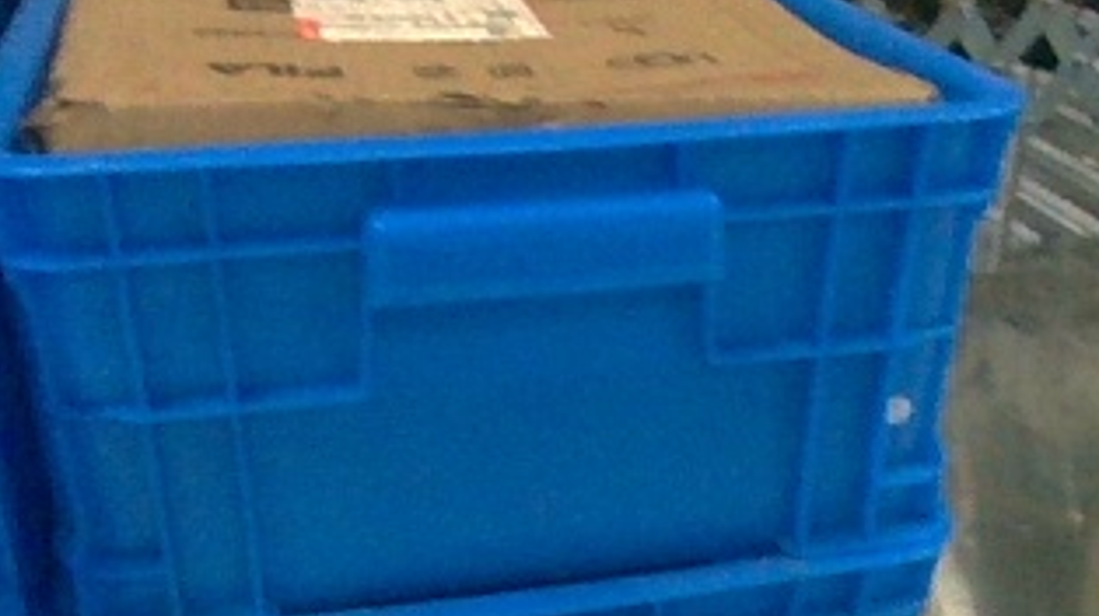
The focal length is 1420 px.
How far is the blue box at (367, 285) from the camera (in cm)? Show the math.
Actual size ≈ 29.6 cm
Edges: (20, 306), (967, 251)
Apparent size = √((967 − 20)² + (306 − 251)²) = 949 px
Distance from the camera = focal length × actual size / apparent size = 1420 × 29.6 / 949 = 44.3 cm
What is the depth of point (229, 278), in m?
0.403
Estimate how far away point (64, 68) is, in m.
0.446
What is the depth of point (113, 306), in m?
0.401
